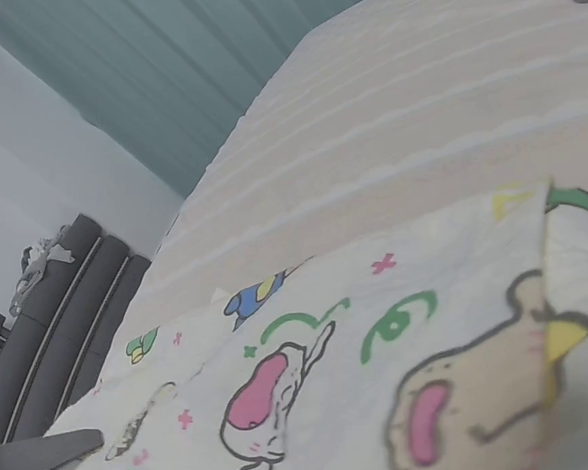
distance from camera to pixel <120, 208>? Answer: Close to 1.966 m.
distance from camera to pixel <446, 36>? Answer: Close to 0.331 m.
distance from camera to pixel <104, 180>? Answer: Close to 1.942 m.
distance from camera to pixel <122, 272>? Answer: Close to 1.830 m.
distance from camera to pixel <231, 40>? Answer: Close to 1.593 m.
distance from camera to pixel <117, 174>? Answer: Close to 2.012 m.
